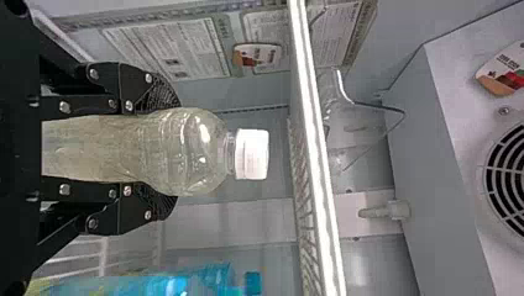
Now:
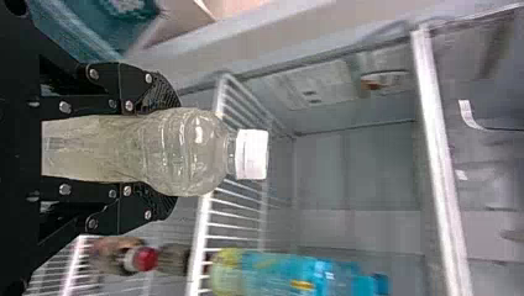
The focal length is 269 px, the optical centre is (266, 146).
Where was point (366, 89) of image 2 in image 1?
[239, 64]
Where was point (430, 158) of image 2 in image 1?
[306, 134]
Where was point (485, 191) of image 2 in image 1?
[345, 175]
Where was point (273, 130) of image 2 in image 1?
hidden
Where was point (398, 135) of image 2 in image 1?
[273, 121]
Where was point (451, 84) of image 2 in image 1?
[321, 68]
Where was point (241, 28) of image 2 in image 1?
out of view
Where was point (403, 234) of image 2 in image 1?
[277, 224]
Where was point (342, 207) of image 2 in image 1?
[216, 201]
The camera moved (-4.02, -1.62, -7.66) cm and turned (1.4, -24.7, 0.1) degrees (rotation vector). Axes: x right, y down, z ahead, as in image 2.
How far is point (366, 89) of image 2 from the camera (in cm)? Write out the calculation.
Match in image 1: (239, 64)
Lens distortion: small
Corrected for the turn = (239, 64) rotated by (-1.4, 24.7, -0.1) degrees = (358, 67)
Disparity in y = 67 - 89 = -22 px
Pixels from centre = 67 - 146 = -79 px
Depth = (focal length × move down - pixels from centre × move ahead) / disparity = (269 × (-1.62) - (-79) × (-7.66)) / (-22) = (-435.78 - 605.14) / (-22) = -1040.92 / (-22) = 47.3 cm
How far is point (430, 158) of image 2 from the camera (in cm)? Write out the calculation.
Match in image 1: (306, 134)
Lens distortion: small
Corrected for the turn = (306, 134) rotated by (-1.4, 24.7, -0.1) degrees = (442, 139)
Disparity in y = 139 - 158 = -19 px
Pixels from centre = 139 - 146 = -7 px
Depth = (focal length × move down - pixels from centre × move ahead) / disparity = (269 × (-1.62) - (-7) × (-7.66)) / (-19) = (-435.78 - 53.62) / (-19) = -489.4 / (-19) = 25.8 cm
